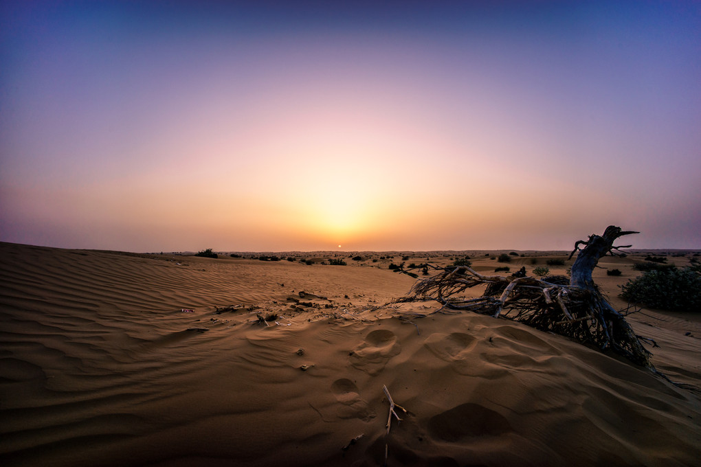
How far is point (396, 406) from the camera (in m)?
1.989
